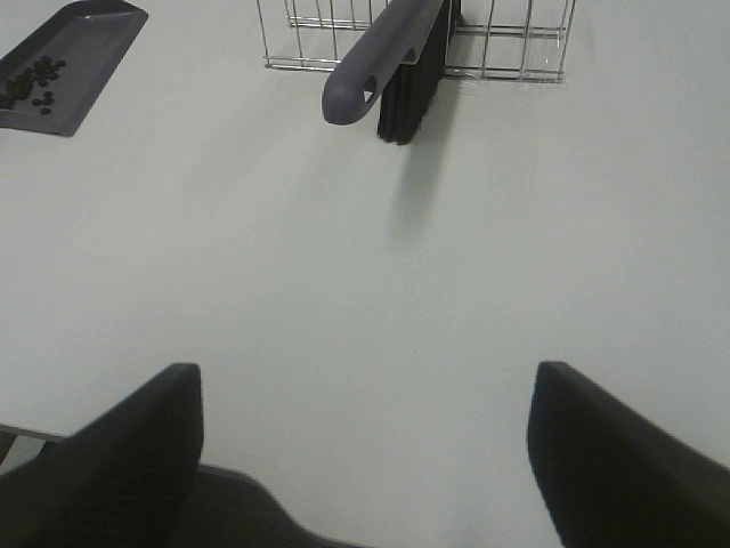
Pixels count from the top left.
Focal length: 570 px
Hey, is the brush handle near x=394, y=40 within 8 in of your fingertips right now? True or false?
False
